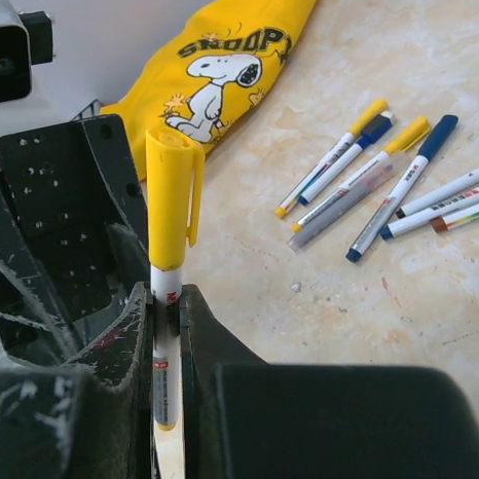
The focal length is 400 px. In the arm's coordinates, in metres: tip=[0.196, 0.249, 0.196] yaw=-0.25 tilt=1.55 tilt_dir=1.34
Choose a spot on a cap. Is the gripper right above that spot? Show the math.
Cap: pixel (166, 201)
Spot straight below the gripper: (326, 408)
Gap right in the picture ≈ 0.028 m (as if seen from straight overhead; perspective puts the point's pixel left of the landing spot)
Gap up in the picture ≈ -0.005 m (as if seen from straight overhead; perspective puts the point's pixel above the landing spot)
Picture right, in the arm's axes = (cos(yaw), sin(yaw)) = (cos(-0.25), sin(-0.25)) = (0.969, -0.247)
Picture up, in the arm's axes = (-sin(yaw), cos(yaw)) = (0.247, 0.969)
Move = gap right * picture right + gap up * picture up = 0.028 * (0.969, -0.247) + (-0.005) * (0.247, 0.969) = (0.026, -0.012) m
New position = tip + move = (0.196, 0.249) + (0.026, -0.012) = (0.222, 0.237) m
Distance to move = sqrt(0.026^2 + (-0.012)^2) = 0.029 m
Lined up (within 0.02 m)? 0.029 >= 0.02, so no
